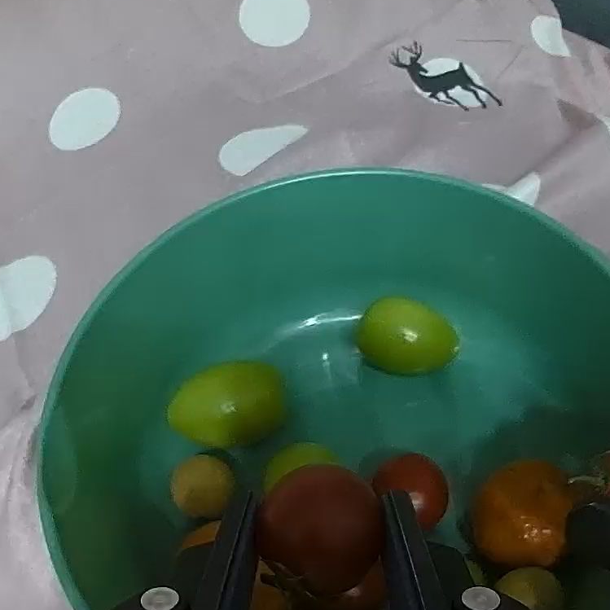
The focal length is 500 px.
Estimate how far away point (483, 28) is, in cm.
38.7
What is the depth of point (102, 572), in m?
0.132
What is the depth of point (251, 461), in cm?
20.9
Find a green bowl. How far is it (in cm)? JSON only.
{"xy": [274, 272], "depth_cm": 21.7}
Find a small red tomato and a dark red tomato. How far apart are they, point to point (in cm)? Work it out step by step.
Small red tomato: pixel (414, 474), depth ≈ 17.9 cm
Dark red tomato: pixel (318, 525), depth ≈ 10.3 cm
Gap in the image plane ≈ 3.5 cm
Depth gap = 17.9 − 10.3 = 7.6 cm
Total distance = √(gap in the image plane² + depth gap²) = √(3.5² + 7.6²) = 8.4 cm
